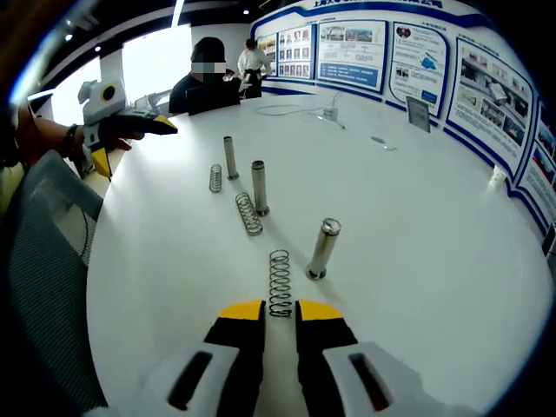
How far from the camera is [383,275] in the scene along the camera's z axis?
0.14 meters

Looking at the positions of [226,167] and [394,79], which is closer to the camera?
[226,167]

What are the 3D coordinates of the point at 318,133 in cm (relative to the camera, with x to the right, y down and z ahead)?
(8.3, -18.2, 37.7)

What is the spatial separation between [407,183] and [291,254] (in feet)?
0.76

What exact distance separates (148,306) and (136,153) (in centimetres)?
43.1

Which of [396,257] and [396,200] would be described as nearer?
[396,257]

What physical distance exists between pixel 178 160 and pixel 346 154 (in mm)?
306

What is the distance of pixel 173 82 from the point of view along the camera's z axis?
111.10 inches

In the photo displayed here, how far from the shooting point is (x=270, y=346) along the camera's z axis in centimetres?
9.9

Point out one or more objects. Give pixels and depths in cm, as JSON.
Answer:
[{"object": "coiled steel spring", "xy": [280, 282], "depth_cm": 13.5}]

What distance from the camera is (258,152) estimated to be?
29.6 centimetres

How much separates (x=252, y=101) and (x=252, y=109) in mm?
197

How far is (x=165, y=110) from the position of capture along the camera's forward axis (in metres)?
0.98

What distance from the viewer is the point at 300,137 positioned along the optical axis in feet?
1.15

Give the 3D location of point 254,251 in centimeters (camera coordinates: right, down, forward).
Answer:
(-2.4, 3.2, 15.6)

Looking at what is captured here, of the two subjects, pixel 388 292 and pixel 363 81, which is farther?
pixel 363 81

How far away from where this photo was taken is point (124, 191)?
22.6 centimetres

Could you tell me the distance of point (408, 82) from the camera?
3.978 feet
